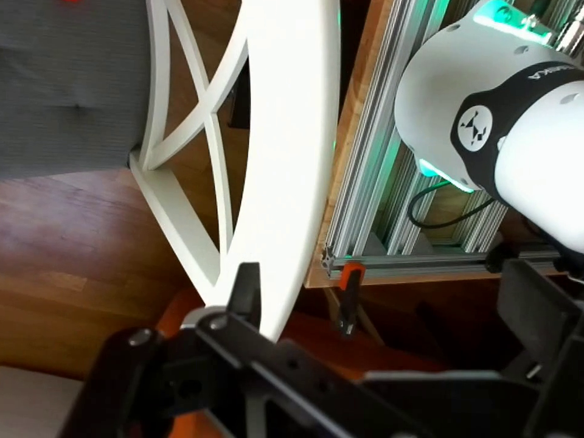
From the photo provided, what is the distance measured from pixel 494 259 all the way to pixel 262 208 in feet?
1.386

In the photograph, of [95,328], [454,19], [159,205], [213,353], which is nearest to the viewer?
[213,353]

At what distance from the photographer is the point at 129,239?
4.489 ft

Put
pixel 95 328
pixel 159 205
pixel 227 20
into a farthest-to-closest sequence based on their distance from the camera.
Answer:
pixel 95 328, pixel 227 20, pixel 159 205

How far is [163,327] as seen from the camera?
1098mm

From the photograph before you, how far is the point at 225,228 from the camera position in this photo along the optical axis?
46.6 centimetres

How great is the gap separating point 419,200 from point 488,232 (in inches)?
5.70

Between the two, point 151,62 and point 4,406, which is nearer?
point 151,62

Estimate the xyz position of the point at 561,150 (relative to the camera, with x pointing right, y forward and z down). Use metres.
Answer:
(0.185, 0.305, -0.047)

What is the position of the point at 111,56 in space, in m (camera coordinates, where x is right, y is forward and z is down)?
(-0.246, 0.612, -0.222)

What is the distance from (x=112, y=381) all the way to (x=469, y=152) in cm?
35.1

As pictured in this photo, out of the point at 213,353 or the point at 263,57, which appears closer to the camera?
the point at 213,353

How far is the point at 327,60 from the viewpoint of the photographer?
269 mm

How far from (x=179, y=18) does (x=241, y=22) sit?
0.192 meters

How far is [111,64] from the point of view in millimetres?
617

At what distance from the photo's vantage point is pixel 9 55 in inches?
23.25

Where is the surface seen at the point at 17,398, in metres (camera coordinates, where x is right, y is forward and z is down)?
(-0.872, 1.431, 0.573)

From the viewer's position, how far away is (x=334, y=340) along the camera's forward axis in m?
1.351

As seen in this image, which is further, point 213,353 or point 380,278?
point 380,278

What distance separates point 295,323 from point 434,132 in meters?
0.978

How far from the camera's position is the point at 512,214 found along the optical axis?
61.3 cm

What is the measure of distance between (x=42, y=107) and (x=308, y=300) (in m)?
1.228

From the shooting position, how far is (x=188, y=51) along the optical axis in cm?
51.5
